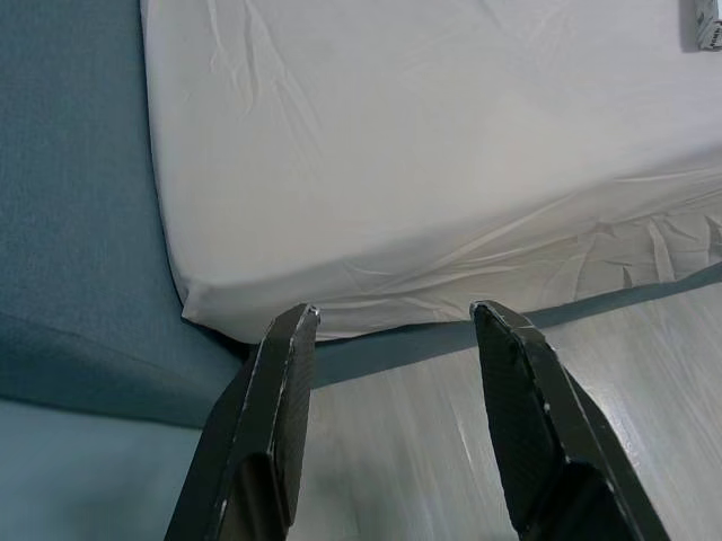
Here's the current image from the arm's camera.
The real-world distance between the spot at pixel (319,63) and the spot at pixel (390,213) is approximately 22.8 cm.
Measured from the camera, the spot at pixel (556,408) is 7.2 cm away.
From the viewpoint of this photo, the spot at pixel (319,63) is 53.5 cm away.
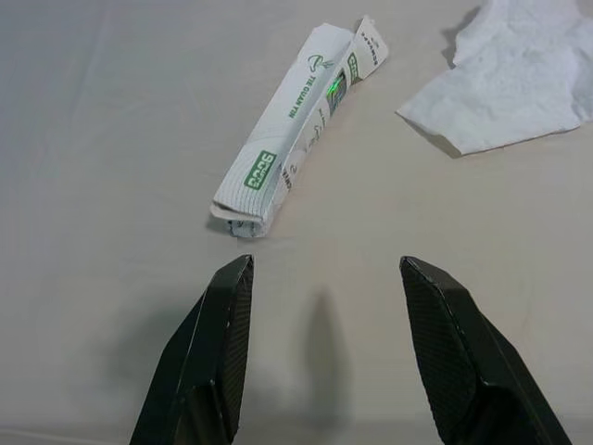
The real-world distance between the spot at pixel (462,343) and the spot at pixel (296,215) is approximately 14.5 cm.
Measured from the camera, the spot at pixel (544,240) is 18.3 cm away.
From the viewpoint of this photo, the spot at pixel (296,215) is 21.2 cm away.
